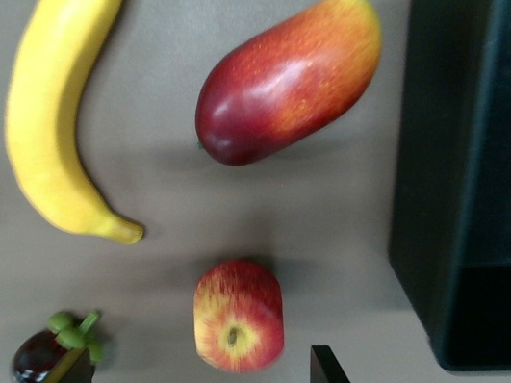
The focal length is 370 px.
> To get farther from the green cap at <71, 338>, which way should the gripper slide sideways in the camera's view, right or left?
Right.
> If the robot was trying to centre the banana, did its aim overshoot to the right?
Yes.
> If a cover slid in from the right edge of the image, would the apple be hidden before or after the green cap at <71, 338>?
Before.
> Pulling a string tight with the banana as the anchor and the apple as the far end, which way does it stretch in the image, left or right?
Right.
